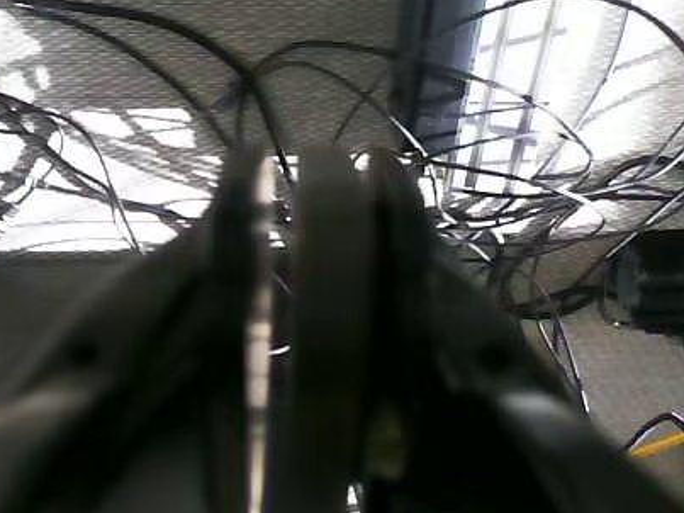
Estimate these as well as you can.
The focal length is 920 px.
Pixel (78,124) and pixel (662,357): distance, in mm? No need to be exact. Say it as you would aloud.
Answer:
six hundred nineteen millimetres
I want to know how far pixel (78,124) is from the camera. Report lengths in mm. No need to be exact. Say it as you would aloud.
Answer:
seven hundred forty-three millimetres
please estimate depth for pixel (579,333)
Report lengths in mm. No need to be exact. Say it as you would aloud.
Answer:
nine hundred thirty-four millimetres
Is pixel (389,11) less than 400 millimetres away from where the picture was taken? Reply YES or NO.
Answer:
NO
